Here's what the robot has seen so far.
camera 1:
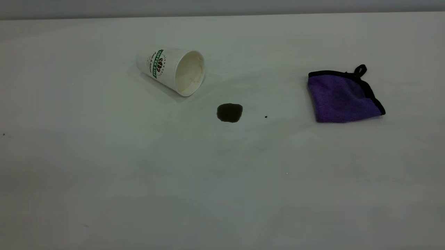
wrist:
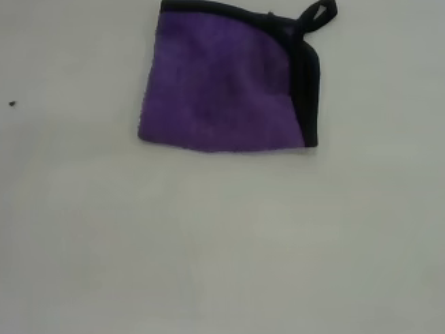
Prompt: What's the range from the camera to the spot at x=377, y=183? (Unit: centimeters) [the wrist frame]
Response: Approx. 54.8 centimeters.

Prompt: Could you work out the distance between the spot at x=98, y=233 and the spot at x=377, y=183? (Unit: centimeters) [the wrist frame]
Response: Approx. 18.6 centimeters.

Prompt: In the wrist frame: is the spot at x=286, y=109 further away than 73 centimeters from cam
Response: No.

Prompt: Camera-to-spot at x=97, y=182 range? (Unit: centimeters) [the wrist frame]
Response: Approx. 54.6 centimeters.

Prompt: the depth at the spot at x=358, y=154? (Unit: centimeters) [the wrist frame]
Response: Approx. 56.0 centimeters.

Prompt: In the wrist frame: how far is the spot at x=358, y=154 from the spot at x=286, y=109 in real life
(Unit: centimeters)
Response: Approx. 5.8 centimeters.

